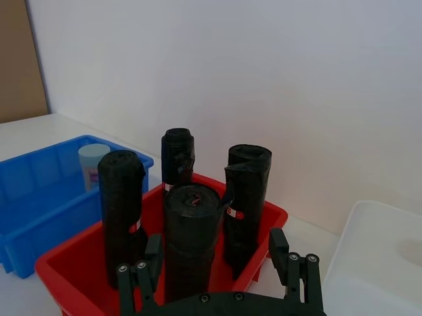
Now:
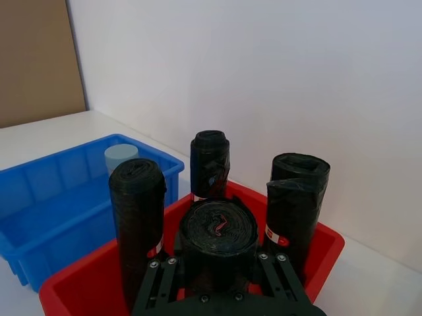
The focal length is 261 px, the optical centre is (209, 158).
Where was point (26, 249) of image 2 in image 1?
[15, 235]
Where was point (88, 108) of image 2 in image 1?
[50, 112]
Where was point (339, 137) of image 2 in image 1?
[283, 134]
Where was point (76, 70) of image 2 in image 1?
[38, 73]
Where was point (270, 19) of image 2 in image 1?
[225, 35]
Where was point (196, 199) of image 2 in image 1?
[167, 187]
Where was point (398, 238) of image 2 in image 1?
[330, 213]
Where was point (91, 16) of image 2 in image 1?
[54, 20]
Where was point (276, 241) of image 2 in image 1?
[234, 215]
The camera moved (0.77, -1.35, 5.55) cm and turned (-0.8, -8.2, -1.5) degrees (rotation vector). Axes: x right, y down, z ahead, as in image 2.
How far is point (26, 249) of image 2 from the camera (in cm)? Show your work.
Same point in image 1: (15, 235)
Lens distortion: small
Without the rotation = (15, 235) rotated by (0.8, 8.2, 1.5) degrees = (67, 220)
Disparity in x = 67 - 26 = 41 px
Pixels from centre = 67 - 209 = -142 px
Depth = (focal length * move right - pixels from centre * move ahead) / disparity = (261 * 0.77 - (-142) * 5.55) / 41 = (200.97 - (-788.1)) / 41 = 989.07 / 41 = 24.1 cm
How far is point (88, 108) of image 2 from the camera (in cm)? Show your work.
Same point in image 1: (50, 112)
Lens distortion: small
Without the rotation = (50, 112) rotated by (0.8, 8.2, 1.5) degrees = (98, 108)
Disparity in x = 98 - 88 = 10 px
Pixels from centre = 98 - 209 = -111 px
Depth = (focal length * move right - pixels from centre * move ahead) / disparity = (261 * 0.77 - (-111) * 5.55) / 10 = (200.97 - (-616.05)) / 10 = 817.02 / 10 = 81.7 cm
